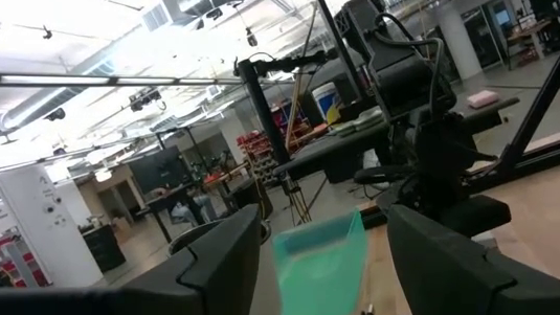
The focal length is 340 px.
1. How far is the spot at (163, 110) located from the spot at (376, 305) (cm)? Return JSON.
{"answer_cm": 493.5}
2. camera to the spot at (253, 241) distance pls
In cm, please. Return JSON.
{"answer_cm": 9.0}
3. Estimate the camera's range to the spot at (31, 154). In cm, please. Return JSON.
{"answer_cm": 455.8}
4. does the spot at (416, 192) sit further than 70 centimetres away from the lens
Return JSON.
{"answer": false}
5. Pick the farther one: the spot at (376, 305) or the spot at (163, 110). Return JSON.
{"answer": "spot at (163, 110)"}
6. How far away from the viewer does the spot at (488, 75) sit (cm)? Return JSON.
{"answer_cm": 442.7}
